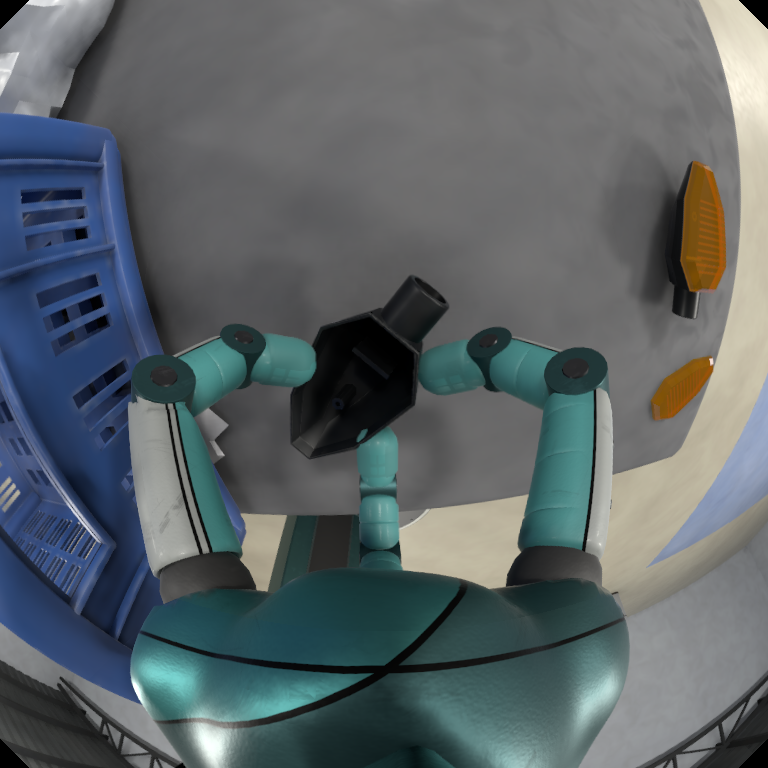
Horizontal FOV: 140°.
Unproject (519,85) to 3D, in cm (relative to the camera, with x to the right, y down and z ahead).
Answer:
(6.5, -14.4, 9.3)

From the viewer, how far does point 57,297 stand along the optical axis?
12.6cm

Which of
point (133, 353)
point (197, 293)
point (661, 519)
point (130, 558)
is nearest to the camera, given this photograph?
point (130, 558)

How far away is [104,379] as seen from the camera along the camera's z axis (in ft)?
0.510

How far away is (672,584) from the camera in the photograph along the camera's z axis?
2937 millimetres

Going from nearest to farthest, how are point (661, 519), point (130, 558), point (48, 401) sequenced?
point (48, 401) → point (130, 558) → point (661, 519)

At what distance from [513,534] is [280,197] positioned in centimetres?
176.4

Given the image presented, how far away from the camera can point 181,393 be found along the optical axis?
0.067 metres

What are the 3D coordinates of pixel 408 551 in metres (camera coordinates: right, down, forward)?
(0.131, 0.898, 1.523)

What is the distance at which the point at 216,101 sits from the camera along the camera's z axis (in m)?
0.097

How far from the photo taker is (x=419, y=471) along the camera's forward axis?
0.218 meters

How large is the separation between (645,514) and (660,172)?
2.338m

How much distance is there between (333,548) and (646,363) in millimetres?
833

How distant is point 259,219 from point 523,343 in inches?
5.22

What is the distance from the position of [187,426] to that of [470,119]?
0.164m

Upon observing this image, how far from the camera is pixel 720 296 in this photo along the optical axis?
5.31 inches

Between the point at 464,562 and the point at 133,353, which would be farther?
the point at 464,562

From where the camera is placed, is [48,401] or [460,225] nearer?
[48,401]

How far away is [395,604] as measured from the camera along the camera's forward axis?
0.080ft

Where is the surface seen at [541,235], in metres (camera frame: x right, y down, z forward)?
(0.080, -0.075, 0.134)

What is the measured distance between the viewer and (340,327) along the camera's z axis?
12.7 cm

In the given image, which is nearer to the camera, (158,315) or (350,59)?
(350,59)

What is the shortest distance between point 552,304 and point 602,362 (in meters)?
0.099
